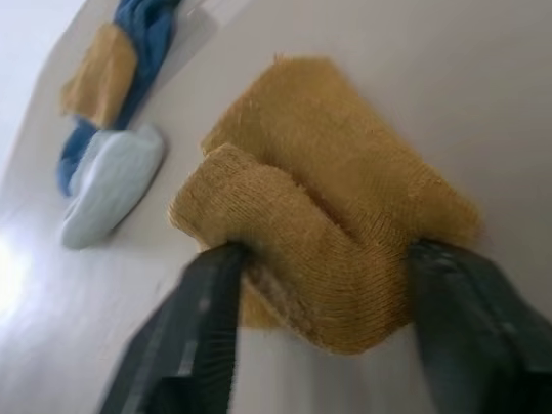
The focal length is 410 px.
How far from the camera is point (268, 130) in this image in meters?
0.129

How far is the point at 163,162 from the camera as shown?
227 millimetres

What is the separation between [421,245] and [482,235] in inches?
0.55

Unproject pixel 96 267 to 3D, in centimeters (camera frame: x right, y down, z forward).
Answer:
(-10.6, 3.6, 24.0)

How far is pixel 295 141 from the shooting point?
12.2 centimetres

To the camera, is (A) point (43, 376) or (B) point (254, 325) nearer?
(B) point (254, 325)

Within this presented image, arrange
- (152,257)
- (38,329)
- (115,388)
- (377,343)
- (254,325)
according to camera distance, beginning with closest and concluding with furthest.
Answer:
(115,388)
(377,343)
(254,325)
(152,257)
(38,329)

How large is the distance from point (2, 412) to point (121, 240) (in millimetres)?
155

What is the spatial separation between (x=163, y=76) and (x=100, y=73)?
5.3 cm

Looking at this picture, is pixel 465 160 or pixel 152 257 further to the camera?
pixel 152 257

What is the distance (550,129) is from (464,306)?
0.168 feet

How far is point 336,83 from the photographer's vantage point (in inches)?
5.26

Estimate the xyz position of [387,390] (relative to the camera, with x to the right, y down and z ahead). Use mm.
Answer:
(25, 41, 89)

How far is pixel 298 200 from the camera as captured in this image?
102mm

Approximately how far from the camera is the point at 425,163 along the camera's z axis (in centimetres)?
10.1

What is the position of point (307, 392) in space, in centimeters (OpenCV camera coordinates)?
(0.8, 4.8, 10.3)

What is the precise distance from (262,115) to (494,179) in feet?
0.235

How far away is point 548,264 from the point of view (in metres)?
0.078

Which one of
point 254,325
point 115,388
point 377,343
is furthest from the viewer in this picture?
point 254,325

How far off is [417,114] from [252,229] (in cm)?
5.6

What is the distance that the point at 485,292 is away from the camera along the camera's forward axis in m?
0.069

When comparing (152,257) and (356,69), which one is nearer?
(356,69)

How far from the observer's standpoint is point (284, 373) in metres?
0.110
